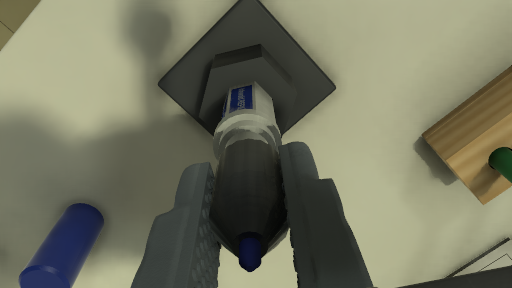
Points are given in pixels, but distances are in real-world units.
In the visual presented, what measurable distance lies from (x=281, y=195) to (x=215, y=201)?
20mm

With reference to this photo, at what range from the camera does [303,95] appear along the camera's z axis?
0.861ft

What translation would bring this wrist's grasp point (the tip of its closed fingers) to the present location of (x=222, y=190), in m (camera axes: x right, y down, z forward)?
(-0.008, 0.002, -0.029)

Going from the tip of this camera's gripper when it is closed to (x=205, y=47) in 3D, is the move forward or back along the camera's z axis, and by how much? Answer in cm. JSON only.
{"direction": "forward", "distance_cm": 9.6}

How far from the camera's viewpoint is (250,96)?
0.203m

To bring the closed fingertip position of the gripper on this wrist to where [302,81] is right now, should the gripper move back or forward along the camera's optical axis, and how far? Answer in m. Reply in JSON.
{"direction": "forward", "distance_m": 0.106}

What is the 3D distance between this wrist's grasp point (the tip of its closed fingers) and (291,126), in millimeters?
124

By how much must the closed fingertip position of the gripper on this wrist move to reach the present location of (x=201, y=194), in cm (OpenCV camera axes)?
(-1.5, 0.4, -2.4)

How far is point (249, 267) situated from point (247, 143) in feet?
0.171

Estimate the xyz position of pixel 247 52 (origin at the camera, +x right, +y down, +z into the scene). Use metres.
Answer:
(-0.005, -0.051, 0.235)

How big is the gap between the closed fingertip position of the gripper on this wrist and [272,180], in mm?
26

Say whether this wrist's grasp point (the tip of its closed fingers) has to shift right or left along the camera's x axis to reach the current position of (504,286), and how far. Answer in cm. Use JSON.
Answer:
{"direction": "right", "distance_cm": 3.7}

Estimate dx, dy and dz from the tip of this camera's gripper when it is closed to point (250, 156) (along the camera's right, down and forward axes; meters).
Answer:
(0.000, -0.008, -0.014)

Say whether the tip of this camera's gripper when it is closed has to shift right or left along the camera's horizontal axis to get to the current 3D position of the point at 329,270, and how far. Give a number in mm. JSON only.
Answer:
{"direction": "right", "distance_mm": 17}

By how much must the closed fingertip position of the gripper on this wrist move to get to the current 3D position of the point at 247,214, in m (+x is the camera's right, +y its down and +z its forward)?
(0.000, 0.008, -0.037)

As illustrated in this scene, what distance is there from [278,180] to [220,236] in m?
0.026

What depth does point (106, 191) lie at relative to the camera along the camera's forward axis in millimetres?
300

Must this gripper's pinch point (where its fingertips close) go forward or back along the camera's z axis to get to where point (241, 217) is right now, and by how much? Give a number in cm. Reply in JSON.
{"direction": "back", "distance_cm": 3.7}

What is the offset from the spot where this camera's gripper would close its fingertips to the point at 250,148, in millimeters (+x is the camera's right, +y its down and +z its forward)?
(0, -10, -9)

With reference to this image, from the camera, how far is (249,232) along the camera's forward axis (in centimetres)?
11.3
